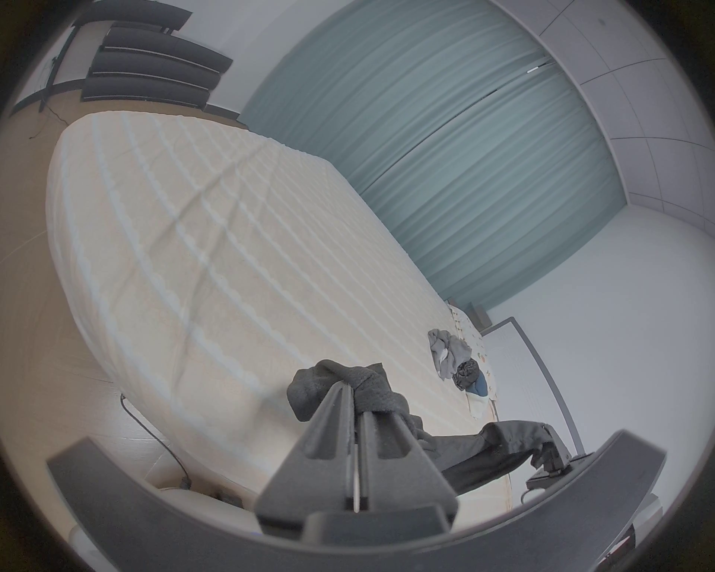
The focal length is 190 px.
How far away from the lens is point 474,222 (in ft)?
4.790

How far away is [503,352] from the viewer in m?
1.252

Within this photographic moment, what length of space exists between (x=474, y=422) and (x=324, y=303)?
85.6 cm

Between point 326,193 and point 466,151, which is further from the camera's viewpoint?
point 466,151

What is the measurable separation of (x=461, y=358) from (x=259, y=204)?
82.4cm

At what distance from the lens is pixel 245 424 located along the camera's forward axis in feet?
0.543

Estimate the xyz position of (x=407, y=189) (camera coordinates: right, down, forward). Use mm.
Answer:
(433, -800, 1481)

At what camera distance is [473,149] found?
47.28 inches

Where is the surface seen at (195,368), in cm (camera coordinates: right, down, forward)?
(-17.2, 8.8, 15.9)

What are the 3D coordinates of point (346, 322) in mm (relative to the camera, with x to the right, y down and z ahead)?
(-21, 79, 404)

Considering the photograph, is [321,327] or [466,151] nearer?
[321,327]

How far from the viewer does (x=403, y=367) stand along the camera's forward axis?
476mm

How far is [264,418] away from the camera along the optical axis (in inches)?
7.29

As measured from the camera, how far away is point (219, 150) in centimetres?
36.5

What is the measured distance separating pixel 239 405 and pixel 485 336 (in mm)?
1899

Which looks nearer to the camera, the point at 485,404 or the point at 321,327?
the point at 321,327

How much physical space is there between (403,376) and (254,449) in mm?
385

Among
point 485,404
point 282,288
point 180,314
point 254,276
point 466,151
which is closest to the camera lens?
point 180,314

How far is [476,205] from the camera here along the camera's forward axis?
4.562ft

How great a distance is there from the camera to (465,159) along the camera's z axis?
4.125 feet

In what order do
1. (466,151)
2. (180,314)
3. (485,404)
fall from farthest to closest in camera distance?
(466,151) → (485,404) → (180,314)

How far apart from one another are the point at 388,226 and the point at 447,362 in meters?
1.297

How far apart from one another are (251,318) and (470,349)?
0.793 meters
